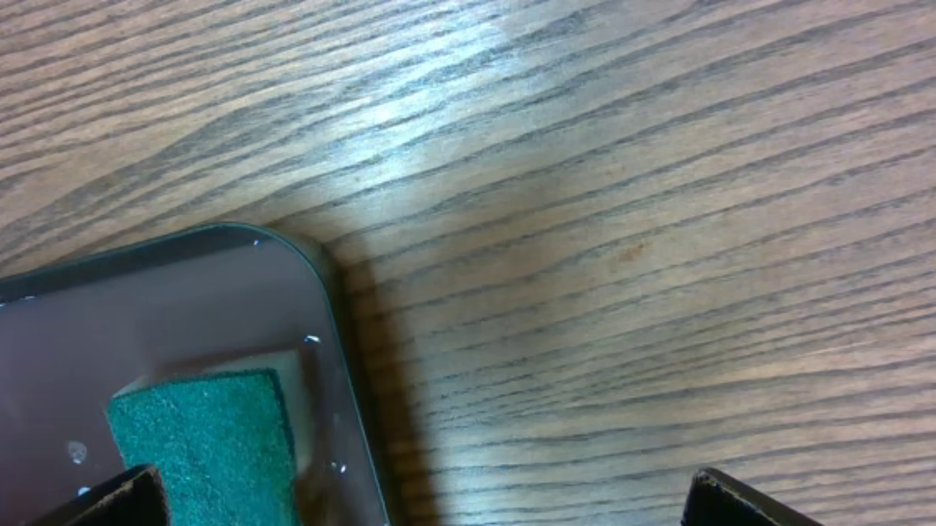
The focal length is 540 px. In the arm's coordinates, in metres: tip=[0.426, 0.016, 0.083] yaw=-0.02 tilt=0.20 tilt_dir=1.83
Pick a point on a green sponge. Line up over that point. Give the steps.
Green sponge: at (200, 426)
Going straight down, the gripper lands at: (439, 340)
Gap right in the picture ~ -0.070 m
Gap up in the picture ~ -0.018 m
Picture right, in the arm's axes = (cos(yaw), sin(yaw)) = (cos(-0.02), sin(-0.02)) = (1.000, -0.020)
Picture up, in the arm's axes = (-sin(yaw), cos(yaw)) = (0.020, 1.000)
Move = gap right * picture right + gap up * picture up = -0.070 * (1.000, -0.020) + (-0.018) * (0.020, 1.000) = (-0.070, -0.017) m
New position = tip + move = (0.426, 0.016) + (-0.070, -0.017) = (0.356, -0.001) m
Distance to move = sqrt((-0.070)**2 + (-0.017)**2) = 0.072 m
Lined up before moving (within 0.02 m)? 0.072 >= 0.02, so no
